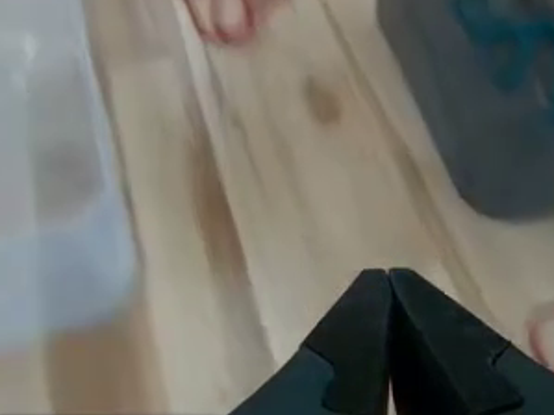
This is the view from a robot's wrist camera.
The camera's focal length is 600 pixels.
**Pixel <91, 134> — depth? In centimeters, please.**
About 31.7 cm.

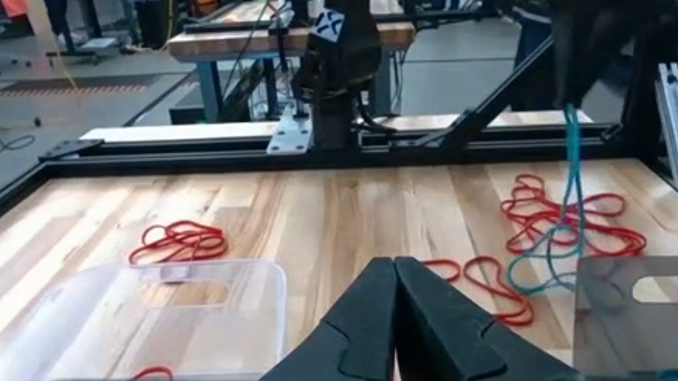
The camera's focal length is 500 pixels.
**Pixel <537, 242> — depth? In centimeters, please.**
About 43.7 cm.

